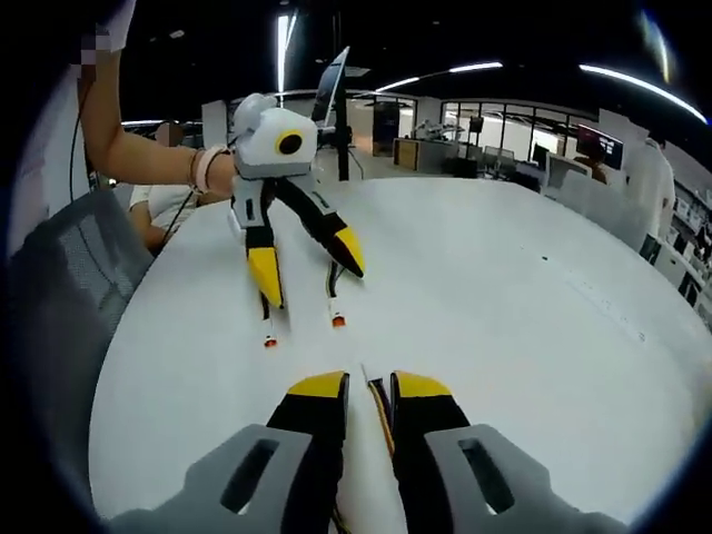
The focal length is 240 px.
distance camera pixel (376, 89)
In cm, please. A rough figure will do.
About 483 centimeters
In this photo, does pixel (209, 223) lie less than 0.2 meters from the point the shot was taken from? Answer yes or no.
No
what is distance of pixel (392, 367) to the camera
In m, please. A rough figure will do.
About 0.16 meters
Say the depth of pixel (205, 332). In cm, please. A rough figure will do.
About 17 centimeters
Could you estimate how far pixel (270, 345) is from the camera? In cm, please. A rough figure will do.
About 17 centimeters
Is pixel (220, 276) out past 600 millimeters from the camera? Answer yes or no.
No
